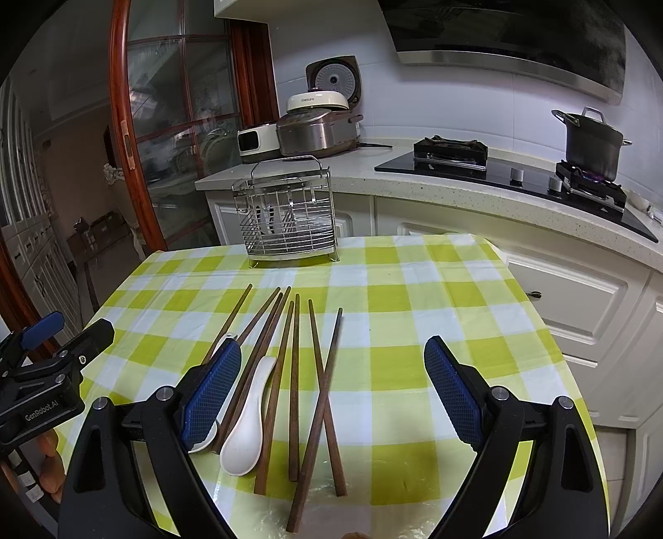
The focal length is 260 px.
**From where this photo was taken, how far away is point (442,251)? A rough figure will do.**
43 cm.

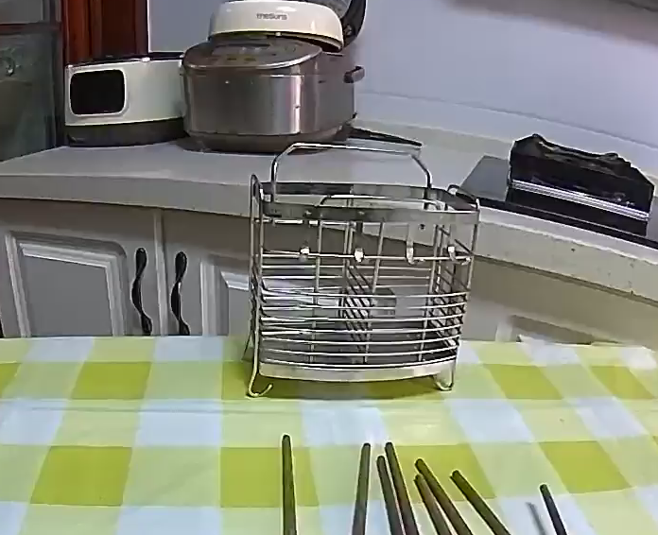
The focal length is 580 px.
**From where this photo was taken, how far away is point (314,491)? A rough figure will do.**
33 cm.

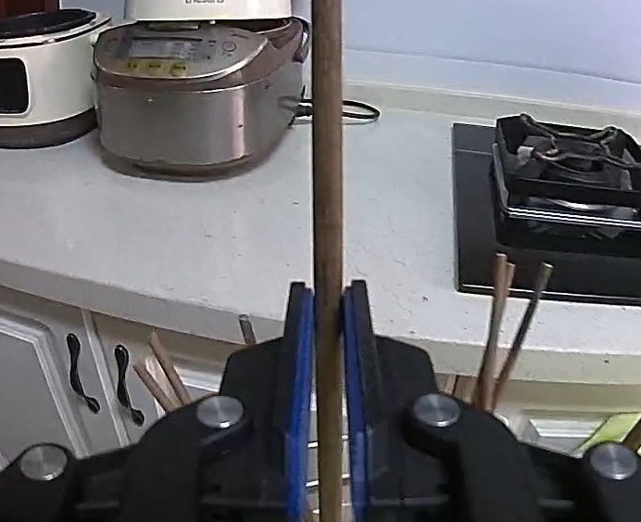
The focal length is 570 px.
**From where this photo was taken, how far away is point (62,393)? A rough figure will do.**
69 cm.

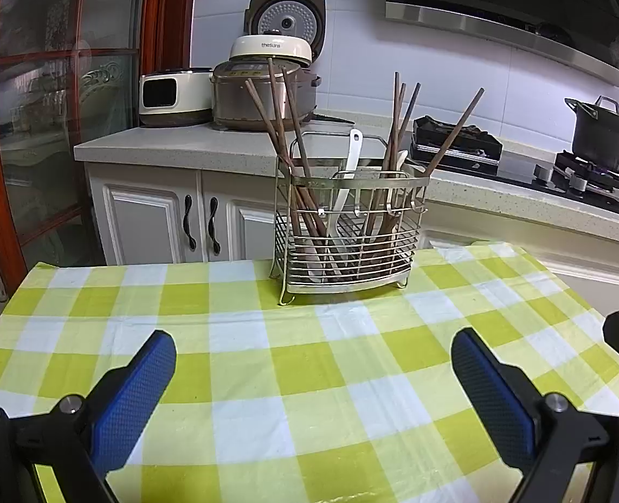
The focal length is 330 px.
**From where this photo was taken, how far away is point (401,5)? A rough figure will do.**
76 cm.

